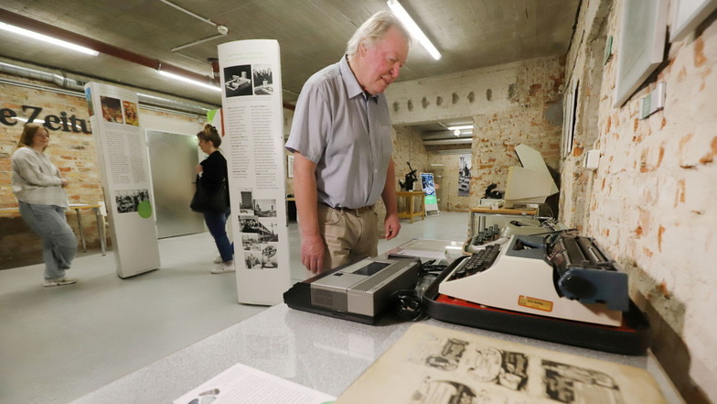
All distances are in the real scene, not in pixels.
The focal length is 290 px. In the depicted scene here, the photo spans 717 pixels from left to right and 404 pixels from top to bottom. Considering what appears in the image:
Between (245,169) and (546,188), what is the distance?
307 cm

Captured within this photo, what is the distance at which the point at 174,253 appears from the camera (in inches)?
167

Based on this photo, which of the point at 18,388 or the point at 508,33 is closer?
the point at 18,388

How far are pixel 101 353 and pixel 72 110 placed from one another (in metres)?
4.67

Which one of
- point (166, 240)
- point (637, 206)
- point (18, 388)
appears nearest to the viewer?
point (637, 206)

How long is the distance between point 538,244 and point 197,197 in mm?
3093

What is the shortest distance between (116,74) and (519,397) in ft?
20.9

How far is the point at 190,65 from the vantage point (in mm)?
4594

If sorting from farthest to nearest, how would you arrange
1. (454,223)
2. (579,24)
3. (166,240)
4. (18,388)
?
1. (454,223)
2. (166,240)
3. (579,24)
4. (18,388)

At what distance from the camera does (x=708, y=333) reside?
44 centimetres

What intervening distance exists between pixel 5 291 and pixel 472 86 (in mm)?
6461

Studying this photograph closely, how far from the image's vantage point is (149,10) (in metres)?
3.05

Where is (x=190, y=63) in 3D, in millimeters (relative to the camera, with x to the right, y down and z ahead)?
(-2621, -2157, 4520)

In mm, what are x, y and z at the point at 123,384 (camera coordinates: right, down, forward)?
(-374, 289, 459)

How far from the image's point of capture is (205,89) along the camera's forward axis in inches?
215

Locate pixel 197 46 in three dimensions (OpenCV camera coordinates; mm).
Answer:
(-2177, -2108, 3924)

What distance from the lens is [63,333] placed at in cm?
198

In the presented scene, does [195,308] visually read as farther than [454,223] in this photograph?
No

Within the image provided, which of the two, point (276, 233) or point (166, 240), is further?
point (166, 240)

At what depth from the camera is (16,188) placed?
270 cm

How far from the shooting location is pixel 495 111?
4781 mm

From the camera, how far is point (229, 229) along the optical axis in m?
4.48

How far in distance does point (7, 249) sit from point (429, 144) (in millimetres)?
9891
